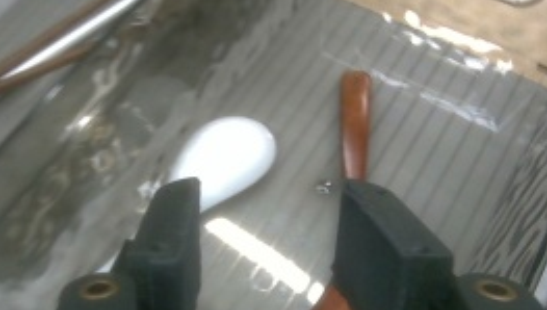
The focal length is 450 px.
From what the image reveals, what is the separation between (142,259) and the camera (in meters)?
0.070

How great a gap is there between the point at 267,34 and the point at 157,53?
7.7 centimetres

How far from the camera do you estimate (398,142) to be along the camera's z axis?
0.797 feet

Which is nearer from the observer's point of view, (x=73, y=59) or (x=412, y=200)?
(x=412, y=200)

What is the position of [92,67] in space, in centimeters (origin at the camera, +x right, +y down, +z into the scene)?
(-7.7, -3.7, 18.7)

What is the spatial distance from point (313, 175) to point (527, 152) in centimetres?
10.5

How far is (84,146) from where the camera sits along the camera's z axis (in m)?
0.215

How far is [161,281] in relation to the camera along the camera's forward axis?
2.75 inches

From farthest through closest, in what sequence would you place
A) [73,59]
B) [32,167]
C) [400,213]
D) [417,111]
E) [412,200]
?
[73,59], [417,111], [412,200], [32,167], [400,213]

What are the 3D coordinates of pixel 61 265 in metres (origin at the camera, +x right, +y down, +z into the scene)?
(-0.106, 0.055, 0.214)

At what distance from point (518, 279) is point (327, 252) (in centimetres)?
8.8

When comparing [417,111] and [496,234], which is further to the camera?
[417,111]

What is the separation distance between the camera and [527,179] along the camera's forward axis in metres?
0.207

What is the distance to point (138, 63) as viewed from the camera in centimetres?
21.5

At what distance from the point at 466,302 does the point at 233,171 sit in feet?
0.525

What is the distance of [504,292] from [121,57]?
178mm

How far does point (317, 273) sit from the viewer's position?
0.691 ft

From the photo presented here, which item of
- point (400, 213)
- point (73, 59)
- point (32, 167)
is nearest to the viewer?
point (400, 213)

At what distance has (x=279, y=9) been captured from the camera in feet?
0.931

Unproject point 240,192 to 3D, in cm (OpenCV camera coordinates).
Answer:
(-1.7, 1.9, 23.0)

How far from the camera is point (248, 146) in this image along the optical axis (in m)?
0.225

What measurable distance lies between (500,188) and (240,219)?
128 millimetres

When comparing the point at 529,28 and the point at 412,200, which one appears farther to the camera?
the point at 529,28
